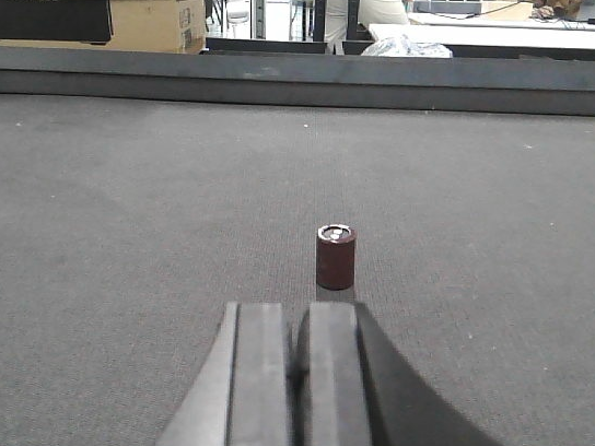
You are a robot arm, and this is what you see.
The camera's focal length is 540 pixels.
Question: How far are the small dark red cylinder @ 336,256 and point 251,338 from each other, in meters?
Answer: 0.294 meters

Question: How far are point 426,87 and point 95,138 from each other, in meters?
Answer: 0.503 meters

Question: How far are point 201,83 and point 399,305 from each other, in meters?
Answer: 0.610 meters

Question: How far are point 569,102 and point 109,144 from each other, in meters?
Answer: 0.692 meters

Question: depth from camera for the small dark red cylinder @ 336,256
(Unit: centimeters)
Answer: 39.0 centimeters

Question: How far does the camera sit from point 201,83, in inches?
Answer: 34.5 inches

